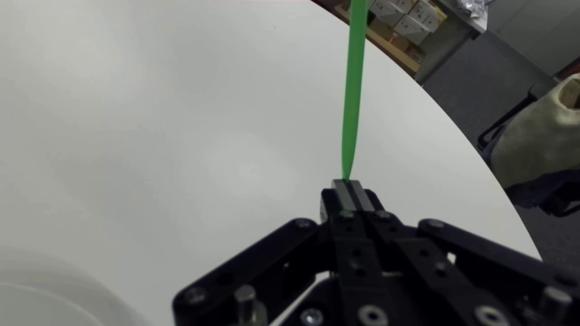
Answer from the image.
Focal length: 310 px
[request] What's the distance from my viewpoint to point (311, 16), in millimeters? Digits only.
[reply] 756
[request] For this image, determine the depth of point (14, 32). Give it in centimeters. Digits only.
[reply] 36.6
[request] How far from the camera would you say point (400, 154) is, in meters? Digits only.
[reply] 0.572
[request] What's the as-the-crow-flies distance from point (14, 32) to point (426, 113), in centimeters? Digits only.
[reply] 73.9
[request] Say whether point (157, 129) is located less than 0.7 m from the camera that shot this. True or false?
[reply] true
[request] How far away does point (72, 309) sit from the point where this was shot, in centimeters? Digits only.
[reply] 22.9
